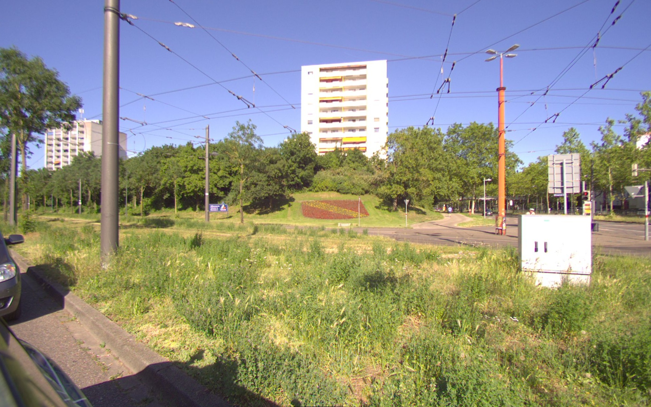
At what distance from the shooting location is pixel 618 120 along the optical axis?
123ft

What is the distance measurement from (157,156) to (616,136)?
2744 inches

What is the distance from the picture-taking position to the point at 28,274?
7.53m

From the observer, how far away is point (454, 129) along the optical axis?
73093 mm

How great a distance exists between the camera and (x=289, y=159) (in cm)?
5289

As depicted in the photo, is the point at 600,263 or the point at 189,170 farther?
the point at 189,170

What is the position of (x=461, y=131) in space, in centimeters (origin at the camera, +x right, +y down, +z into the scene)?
(3026, -1475, 7238)

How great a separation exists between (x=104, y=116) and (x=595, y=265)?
993cm

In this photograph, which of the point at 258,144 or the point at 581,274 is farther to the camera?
the point at 258,144

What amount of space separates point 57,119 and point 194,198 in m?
50.8

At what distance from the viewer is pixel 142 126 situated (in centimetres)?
1614

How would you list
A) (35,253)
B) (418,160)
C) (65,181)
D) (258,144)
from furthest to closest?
1. (65,181)
2. (418,160)
3. (258,144)
4. (35,253)

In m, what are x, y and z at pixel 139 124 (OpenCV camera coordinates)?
(-8.58, -3.58, 16.01)

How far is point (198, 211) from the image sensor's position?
55802 millimetres

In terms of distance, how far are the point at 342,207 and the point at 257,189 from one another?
12637 mm

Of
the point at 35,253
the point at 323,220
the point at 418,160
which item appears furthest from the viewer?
the point at 418,160

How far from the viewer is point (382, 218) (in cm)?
4453

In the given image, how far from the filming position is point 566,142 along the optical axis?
179 ft

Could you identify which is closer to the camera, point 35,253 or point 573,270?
point 573,270

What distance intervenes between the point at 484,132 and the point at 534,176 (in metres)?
18.5

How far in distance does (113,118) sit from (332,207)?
136 ft

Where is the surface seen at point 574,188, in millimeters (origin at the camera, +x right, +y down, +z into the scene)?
(21626, -1154, 28757)

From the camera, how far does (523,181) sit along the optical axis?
7568cm
